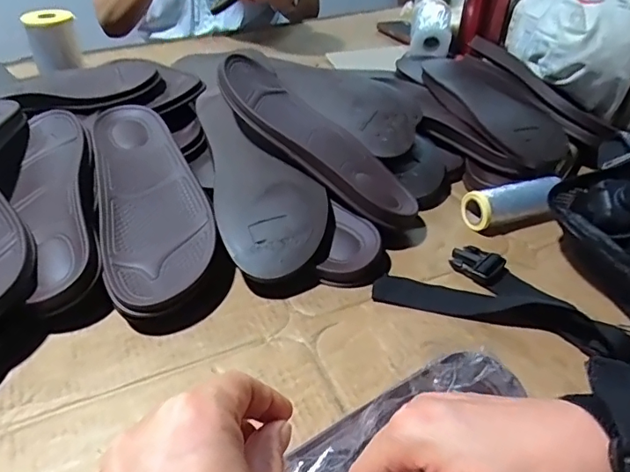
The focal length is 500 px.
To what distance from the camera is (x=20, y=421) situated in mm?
346

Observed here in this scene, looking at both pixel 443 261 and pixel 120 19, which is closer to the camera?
pixel 443 261

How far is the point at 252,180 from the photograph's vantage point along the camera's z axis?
485mm

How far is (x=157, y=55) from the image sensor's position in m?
0.90

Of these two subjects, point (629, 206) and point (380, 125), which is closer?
point (629, 206)

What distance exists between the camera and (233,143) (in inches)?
20.34

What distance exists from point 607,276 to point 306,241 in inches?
10.31

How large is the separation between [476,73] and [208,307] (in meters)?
0.53

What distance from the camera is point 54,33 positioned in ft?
2.42

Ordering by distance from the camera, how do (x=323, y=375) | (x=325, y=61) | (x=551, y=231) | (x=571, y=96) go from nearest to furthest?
(x=323, y=375) → (x=551, y=231) → (x=571, y=96) → (x=325, y=61)

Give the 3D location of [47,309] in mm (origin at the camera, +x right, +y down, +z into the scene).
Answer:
(-211, 58, 396)

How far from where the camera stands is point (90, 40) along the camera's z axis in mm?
1575

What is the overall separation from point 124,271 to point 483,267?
31.3 cm

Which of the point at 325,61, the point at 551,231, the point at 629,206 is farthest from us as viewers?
the point at 325,61

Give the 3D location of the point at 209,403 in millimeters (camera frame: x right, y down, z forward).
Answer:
(-37, 58, 174)

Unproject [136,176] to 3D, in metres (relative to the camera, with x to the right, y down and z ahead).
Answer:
(-0.171, -0.057, 0.482)

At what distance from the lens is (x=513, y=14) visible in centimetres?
80.8

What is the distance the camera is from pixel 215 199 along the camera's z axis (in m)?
0.47

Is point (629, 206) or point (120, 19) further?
point (120, 19)

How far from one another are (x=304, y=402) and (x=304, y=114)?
0.31 m

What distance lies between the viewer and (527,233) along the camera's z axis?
1.685ft

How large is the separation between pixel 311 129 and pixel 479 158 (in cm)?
20.6

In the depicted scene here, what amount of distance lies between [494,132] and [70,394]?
1.622 feet
